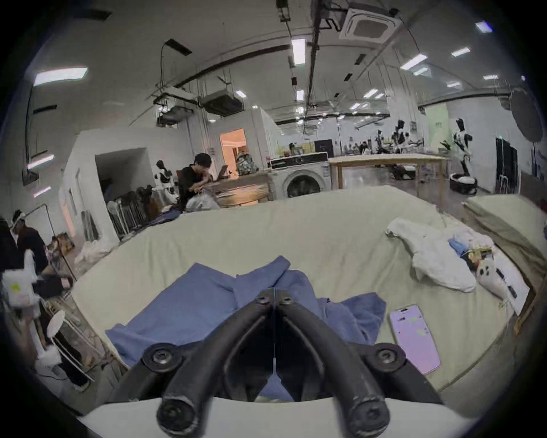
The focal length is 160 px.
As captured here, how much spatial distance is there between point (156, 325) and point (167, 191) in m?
4.12

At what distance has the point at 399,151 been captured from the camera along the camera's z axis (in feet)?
10.13

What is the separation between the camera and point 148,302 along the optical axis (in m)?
0.37

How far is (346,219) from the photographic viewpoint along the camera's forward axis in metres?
0.65

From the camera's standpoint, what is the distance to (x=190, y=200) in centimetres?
194.0

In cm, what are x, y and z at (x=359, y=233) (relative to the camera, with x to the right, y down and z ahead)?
(30.7, 5.1, 52.1)

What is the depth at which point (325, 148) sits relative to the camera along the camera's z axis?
7343mm

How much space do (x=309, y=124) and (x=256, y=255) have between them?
8.32 m

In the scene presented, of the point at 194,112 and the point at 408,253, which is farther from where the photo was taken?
the point at 194,112

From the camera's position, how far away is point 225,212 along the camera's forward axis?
1.12m

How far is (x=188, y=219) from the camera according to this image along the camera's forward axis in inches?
44.20

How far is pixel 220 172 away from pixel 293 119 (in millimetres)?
6917

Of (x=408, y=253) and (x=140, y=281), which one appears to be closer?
(x=408, y=253)

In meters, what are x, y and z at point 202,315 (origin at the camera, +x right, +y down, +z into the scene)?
(-0.174, 0.234, 0.327)

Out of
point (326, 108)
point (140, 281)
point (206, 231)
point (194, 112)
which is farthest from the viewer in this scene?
point (326, 108)

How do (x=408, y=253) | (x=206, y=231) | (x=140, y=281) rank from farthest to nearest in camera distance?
(x=206, y=231)
(x=140, y=281)
(x=408, y=253)

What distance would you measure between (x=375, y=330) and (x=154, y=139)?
645.5cm

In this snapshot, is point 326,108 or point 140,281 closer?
point 140,281

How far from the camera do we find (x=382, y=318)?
0.23 metres

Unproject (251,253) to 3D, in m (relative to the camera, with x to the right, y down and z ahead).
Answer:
(-0.076, 0.119, 0.559)

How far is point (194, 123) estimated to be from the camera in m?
5.30

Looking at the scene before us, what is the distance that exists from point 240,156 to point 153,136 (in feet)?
15.48

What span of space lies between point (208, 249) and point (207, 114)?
7.25 metres
